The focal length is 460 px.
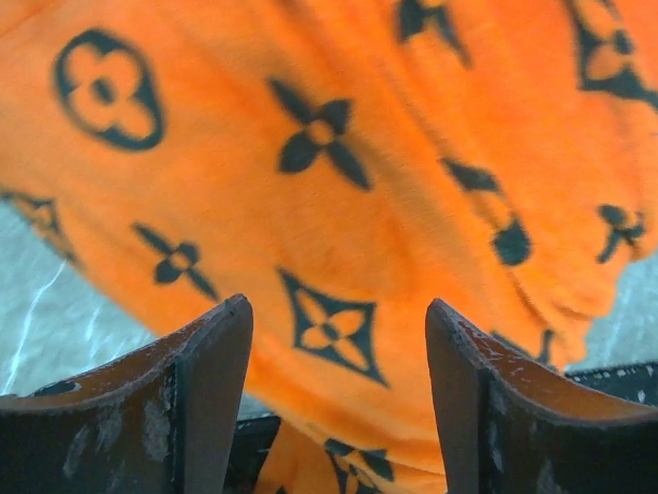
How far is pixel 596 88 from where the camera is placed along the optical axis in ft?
0.642

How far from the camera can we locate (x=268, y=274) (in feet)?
0.799

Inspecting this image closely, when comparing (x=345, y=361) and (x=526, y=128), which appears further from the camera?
(x=345, y=361)

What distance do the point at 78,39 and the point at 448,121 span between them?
181 millimetres

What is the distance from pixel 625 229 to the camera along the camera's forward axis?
225mm

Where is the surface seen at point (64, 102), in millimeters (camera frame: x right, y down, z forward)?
(-133, -73, 240)

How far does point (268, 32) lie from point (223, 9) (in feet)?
0.077

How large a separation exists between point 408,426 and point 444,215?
0.125 m

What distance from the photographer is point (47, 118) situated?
247 mm

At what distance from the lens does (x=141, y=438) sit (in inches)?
2.90

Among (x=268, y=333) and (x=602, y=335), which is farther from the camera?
(x=602, y=335)

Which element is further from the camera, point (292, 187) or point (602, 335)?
point (602, 335)

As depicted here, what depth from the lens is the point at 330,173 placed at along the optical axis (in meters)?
0.209

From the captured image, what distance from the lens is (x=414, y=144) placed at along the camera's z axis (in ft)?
0.637

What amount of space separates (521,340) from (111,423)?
7.84 inches

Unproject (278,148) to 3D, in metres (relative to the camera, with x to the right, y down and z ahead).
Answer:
(-0.023, -0.045, 0.213)

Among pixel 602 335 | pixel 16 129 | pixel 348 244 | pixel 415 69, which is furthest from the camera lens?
pixel 602 335

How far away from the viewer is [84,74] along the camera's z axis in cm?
23.2

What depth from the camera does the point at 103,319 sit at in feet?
1.274

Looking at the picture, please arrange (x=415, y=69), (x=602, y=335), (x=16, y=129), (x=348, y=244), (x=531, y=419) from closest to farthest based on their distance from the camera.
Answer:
(x=531, y=419) < (x=415, y=69) < (x=348, y=244) < (x=16, y=129) < (x=602, y=335)

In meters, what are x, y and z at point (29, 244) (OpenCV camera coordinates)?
(-0.233, -0.002, 0.373)

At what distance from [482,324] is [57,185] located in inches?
9.61

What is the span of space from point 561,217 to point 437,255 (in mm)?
61
